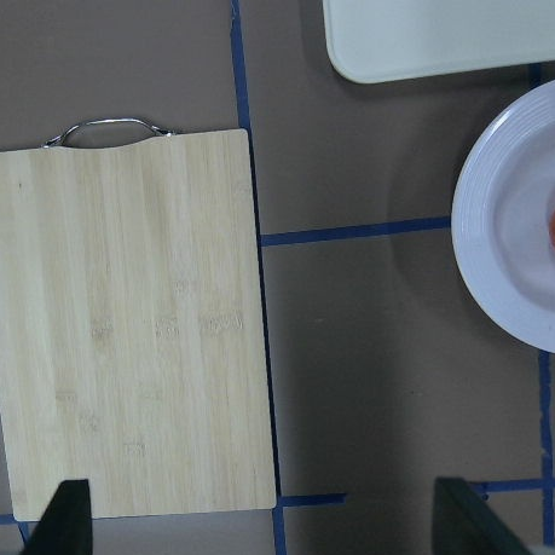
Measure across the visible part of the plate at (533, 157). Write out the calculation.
Physical size ~ 19.3 cm
Edge pixels: (524, 94), (524, 341)
Apparent size = 341 - 94 = 247 px
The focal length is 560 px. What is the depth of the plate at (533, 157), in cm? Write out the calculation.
Depth = focal length * physical size / apparent size = 560 * 19.3 / 247 = 43.8 cm
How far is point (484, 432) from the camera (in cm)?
49.4
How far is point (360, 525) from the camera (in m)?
0.510
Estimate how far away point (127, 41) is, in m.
0.474
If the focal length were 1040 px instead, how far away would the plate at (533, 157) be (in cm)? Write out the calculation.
Depth = focal length * physical size / apparent size = 1040 * 19.3 / 247 = 81.3 cm
